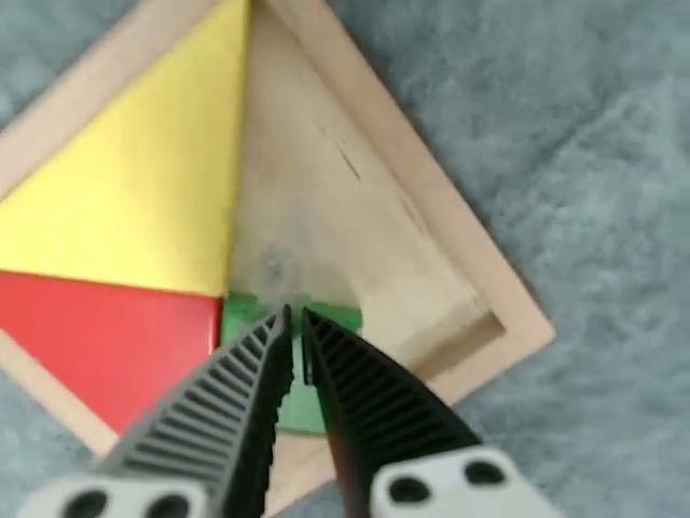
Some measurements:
closest between the spot at (228, 395) and the spot at (592, 169):
spot at (228, 395)
the spot at (593, 186) distance from lens (m):
0.112
the large yellow triangle at pixel (141, 182) camera range (m):
0.111
distance the large yellow triangle at pixel (141, 182) to the spot at (528, 262) (m):
0.093
lens-to-spot at (313, 242) distance (m):
0.120
